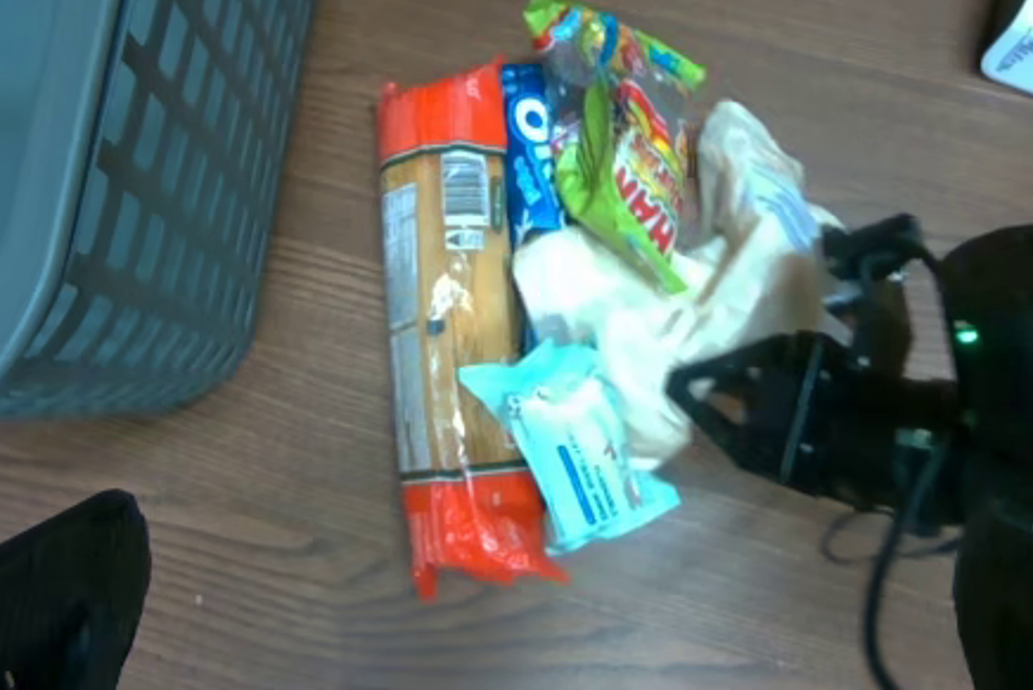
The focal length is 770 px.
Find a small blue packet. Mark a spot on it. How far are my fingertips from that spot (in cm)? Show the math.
Where the fingertips would meet: at (535, 537), depth ≈ 9.5 cm
Small blue packet: at (548, 394), depth ≈ 40.2 cm
Ahead = object depth - fingertip depth = 40.2 - 9.5 = 30.7 cm
Right of the fingertips ≈ 0.4 cm
Down from the fingertips ≈ 3.4 cm
Total distance = sqrt(ahead^2 + right^2 + down^2) = sqrt(30.7^2 + 0.4^2 + 3.4^2) = 30.9 cm
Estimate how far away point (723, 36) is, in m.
0.52
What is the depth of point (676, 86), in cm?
45.1
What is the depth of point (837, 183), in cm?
49.3
